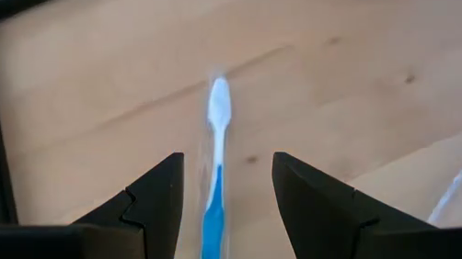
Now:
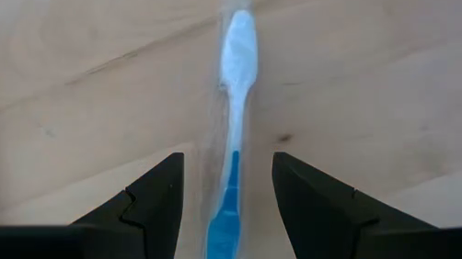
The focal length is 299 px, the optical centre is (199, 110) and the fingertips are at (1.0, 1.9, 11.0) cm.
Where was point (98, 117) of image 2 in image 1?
[118, 149]
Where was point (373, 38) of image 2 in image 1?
[301, 95]
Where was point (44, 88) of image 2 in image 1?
[79, 130]
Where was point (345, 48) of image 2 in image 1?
[285, 101]
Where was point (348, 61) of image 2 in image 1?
[287, 109]
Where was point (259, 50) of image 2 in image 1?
[231, 102]
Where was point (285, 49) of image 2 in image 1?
[248, 101]
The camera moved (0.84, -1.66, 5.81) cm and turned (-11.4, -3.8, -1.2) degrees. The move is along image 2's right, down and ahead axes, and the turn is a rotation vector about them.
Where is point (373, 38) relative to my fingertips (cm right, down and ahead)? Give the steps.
In image 1: (301, 95)
Lens distortion: small
With the camera's turn undone = (301, 95) rotated by (11.4, 3.8, 1.2) degrees = (328, 35)
Shift in x = 328 − 373 = -45 px
Pixels from centre = 328 − 199 = 129 px
Depth = (focal length × move right − pixels from centre × move ahead) / shift = (299 × 0.84 − 129 × 5.81) / (-45) = (251.16 − 749.49) / (-45) = -498.33 / (-45) = 11.1 cm
Right of the camera = (x − centre x) × depth / focal length = (373 − 199) × 11.1 / 299 = 6.5 cm
Down from the camera = (y − centre y) × depth / focal length = (38 − 110) × 11.1 / 299 = -2.7 cm
From the fingertips = (right, down, depth) − fingertips = (6.5, -2.7, 11.1) − (1.0, 1.9, 11.0) = (5.5, -4.6, 0.1) cm
Between the fingers? no
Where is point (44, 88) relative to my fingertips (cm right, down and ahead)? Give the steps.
In image 1: (79, 130)
Lens distortion: small
With the camera's turn undone = (79, 130) rotated by (11.4, 3.8, 1.2) degrees = (101, 68)
Shift in x = 101 − 44 = 57 px
Pixels from centre = 101 − 199 = -98 px
Depth = (focal length × move right − pixels from centre × move ahead) / shift = (299 × 0.84 − (-98) × 5.81) / 57 = (251.16 − (-569.38)) / 57 = 820.54 / 57 = 14.4 cm
Right of the camera = (x − centre x) × depth / focal length = (44 − 199) × 14.4 / 299 = -7.5 cm
Down from the camera = (y − centre y) × depth / focal length = (88 − 110) × 14.4 / 299 = -1.1 cm
From the fingertips = (right, down, depth) − fingertips = (-7.5, -1.1, 14.4) − (1.0, 1.9, 11.0) = (-8.5, -3.0, 3.4) cm
Between the fingers? no
